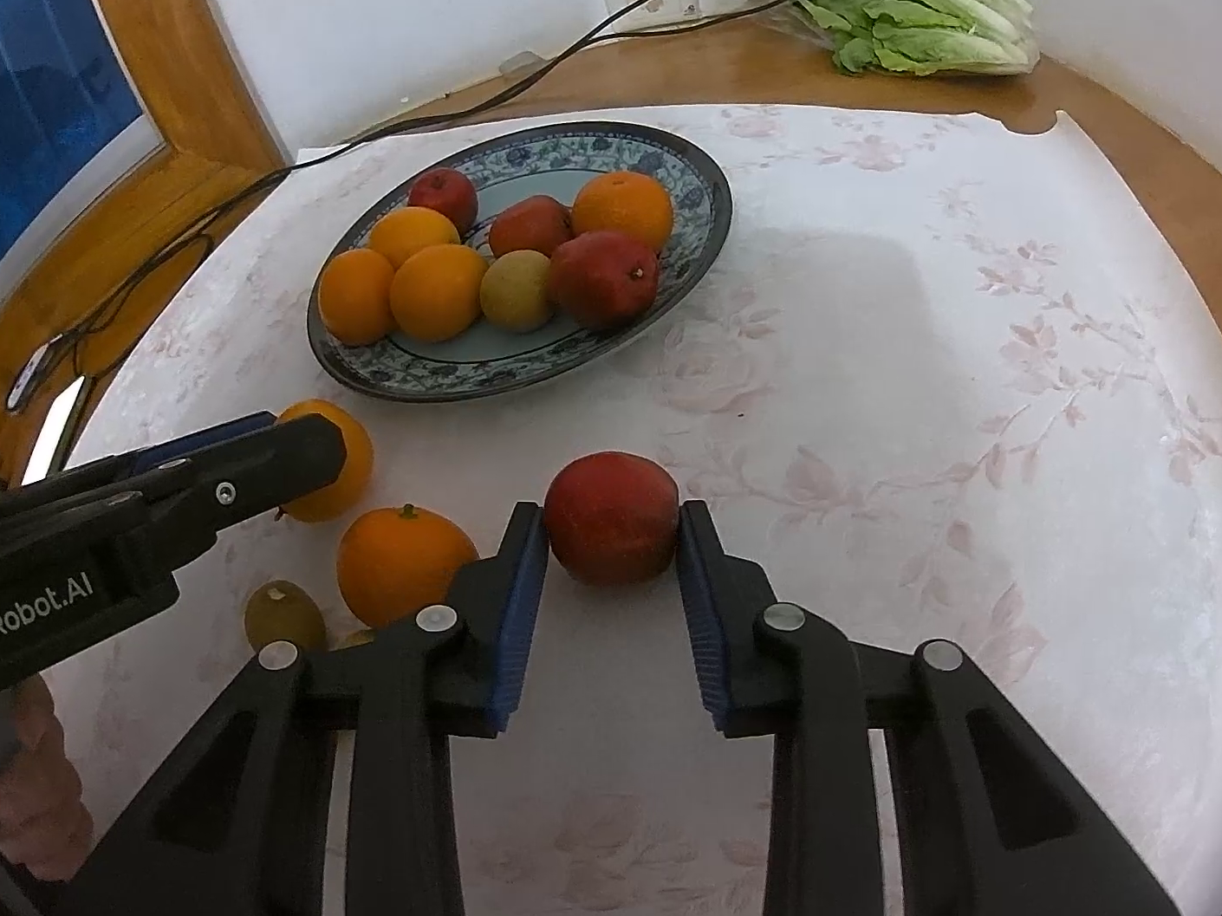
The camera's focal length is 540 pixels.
Question: Keeping the plate at column 552, row 159 where it is, which way must the bagged lettuce be moved to reach it, right or left?
Answer: left

Question: Compared with 17 mm, is the red fruit at column 614, row 503 wider? Answer yes or no.
Answer: yes

Question: When the orange at column 398, row 558 is moved to the bagged lettuce, does it go right or left in the photo?
Answer: right

